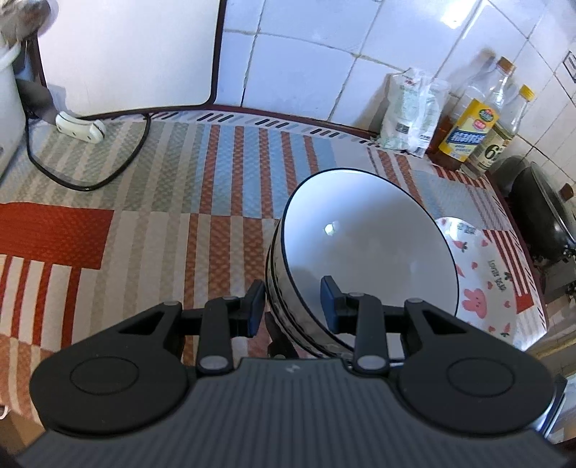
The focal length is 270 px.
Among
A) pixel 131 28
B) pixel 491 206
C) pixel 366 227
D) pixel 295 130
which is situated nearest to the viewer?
pixel 366 227

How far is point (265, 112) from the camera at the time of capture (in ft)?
1.294

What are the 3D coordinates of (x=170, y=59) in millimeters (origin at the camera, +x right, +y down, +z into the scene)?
(-158, -213, 278)

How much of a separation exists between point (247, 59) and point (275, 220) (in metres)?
0.236

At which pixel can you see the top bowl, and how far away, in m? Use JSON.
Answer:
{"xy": [364, 244], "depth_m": 0.180}

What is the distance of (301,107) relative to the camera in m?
0.409

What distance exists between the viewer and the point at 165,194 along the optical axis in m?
0.272

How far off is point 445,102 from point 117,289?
1.852 ft

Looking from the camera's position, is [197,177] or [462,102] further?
[462,102]

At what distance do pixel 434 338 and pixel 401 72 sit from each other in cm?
42.7

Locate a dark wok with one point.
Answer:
[540,212]

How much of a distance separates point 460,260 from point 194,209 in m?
0.336

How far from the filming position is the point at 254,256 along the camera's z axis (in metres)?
0.264

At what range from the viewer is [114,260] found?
21.8 cm

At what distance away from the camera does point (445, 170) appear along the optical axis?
0.468 metres

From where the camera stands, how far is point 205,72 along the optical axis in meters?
0.310

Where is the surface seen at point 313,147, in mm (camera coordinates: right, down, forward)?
(31, -110, 378)

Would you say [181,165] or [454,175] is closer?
[181,165]

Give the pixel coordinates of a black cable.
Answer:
(88, 188)

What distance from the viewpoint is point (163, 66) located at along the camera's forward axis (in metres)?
0.283

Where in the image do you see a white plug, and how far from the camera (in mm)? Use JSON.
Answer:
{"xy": [79, 126], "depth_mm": 256}
